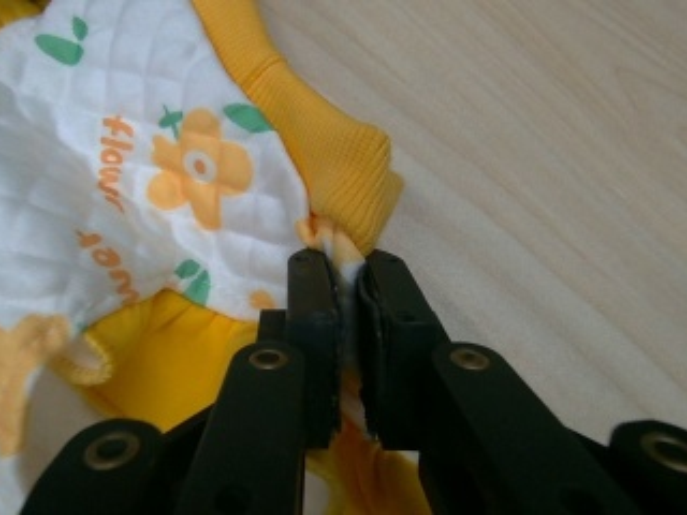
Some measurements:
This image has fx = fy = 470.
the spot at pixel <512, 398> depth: 63 mm
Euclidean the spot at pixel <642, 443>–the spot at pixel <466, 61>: 122 mm
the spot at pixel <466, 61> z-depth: 149 mm
